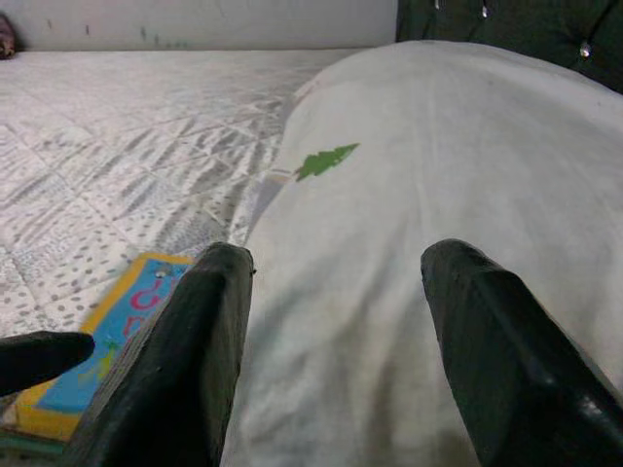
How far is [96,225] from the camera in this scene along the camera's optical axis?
0.454 metres

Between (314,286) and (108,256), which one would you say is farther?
(108,256)

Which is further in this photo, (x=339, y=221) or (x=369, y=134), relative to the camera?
(x=369, y=134)

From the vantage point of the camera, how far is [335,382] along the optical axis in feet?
0.574

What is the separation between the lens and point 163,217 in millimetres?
469

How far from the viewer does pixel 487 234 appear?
0.181 meters

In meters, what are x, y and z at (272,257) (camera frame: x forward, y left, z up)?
(0.212, 0.021, -0.015)

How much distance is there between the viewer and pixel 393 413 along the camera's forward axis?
0.169 metres

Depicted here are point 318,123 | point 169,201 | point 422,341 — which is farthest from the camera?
point 169,201

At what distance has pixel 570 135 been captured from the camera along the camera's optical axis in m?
0.224

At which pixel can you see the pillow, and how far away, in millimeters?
(438,176), 211 millimeters

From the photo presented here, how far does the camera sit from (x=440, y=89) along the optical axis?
29.1 centimetres

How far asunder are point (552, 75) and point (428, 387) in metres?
0.250

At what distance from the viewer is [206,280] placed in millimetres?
73

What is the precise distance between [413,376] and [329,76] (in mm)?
360

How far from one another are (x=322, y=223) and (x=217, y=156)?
443mm

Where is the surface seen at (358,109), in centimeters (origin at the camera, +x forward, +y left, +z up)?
(30.9, -3.8, 9.4)
